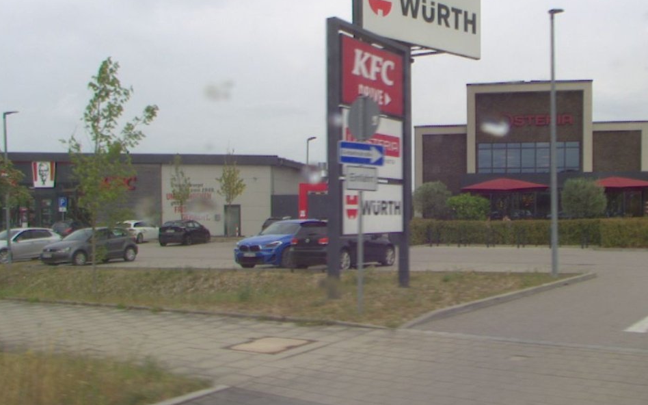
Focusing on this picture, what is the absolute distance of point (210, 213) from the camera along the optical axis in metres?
51.4

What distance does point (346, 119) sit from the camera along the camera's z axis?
11119 millimetres

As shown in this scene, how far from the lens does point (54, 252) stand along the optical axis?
1035 inches

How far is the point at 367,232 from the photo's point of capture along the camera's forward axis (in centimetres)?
1163

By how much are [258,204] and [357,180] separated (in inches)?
1641

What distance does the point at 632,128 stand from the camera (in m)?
41.1

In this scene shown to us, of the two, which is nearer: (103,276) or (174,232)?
(103,276)

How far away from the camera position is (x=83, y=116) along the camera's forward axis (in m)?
18.6

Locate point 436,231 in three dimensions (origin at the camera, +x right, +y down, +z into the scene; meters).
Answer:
(5.51, 1.35, 32.37)

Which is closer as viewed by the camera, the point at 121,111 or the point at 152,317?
the point at 152,317

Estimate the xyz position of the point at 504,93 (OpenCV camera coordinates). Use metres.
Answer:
(11.77, -6.85, 43.23)

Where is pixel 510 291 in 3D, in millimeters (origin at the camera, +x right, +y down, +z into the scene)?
(3530, 1610, 12407)

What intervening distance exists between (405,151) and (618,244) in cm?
1689

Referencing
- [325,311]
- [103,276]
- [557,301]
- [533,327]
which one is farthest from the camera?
[103,276]

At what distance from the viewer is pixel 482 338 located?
7373mm

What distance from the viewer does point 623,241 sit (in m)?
25.8

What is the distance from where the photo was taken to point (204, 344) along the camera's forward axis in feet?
25.7

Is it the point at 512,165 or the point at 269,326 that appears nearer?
the point at 269,326

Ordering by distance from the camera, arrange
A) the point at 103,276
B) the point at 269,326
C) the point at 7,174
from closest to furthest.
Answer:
the point at 269,326, the point at 103,276, the point at 7,174

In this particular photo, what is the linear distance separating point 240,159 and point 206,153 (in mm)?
2783

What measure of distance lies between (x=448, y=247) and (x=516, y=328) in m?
22.2

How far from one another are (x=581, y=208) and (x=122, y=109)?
2010 centimetres

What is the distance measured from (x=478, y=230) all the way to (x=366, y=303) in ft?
73.3
